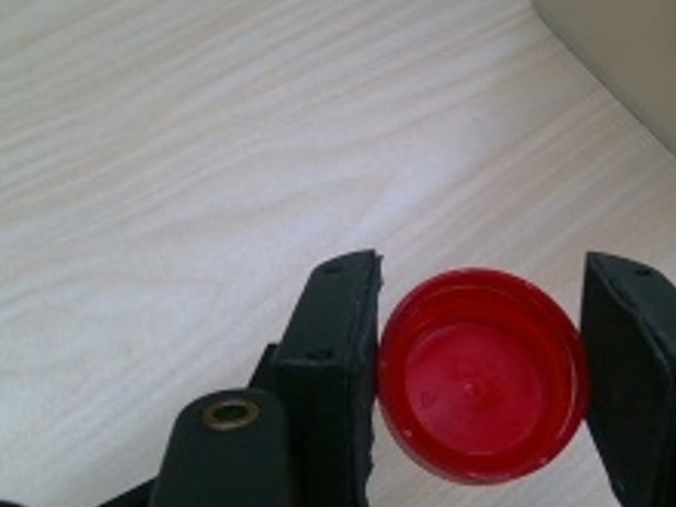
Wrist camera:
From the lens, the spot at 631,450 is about 3 inches away.
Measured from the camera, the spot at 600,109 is 9 inches away.
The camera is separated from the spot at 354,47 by 9 inches.
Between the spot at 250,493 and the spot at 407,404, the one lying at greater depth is the spot at 407,404.
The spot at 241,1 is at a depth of 9 inches.
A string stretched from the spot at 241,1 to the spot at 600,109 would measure 5 inches.
